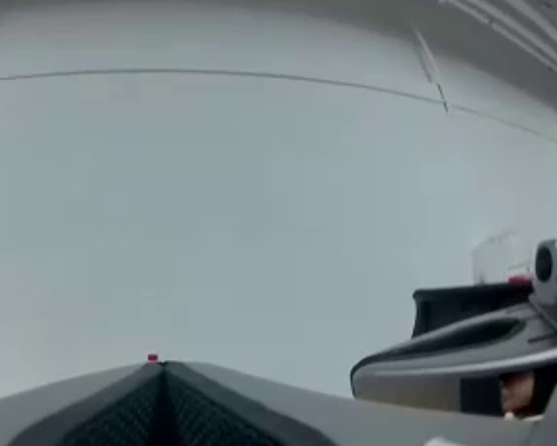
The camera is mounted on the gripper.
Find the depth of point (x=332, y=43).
166.0 centimetres.
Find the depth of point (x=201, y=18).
137.0 centimetres.
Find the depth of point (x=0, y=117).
81.2 centimetres.
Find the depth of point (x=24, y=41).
95.7 centimetres.
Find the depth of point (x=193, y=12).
136.5 centimetres.
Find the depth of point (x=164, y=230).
97.7 centimetres.
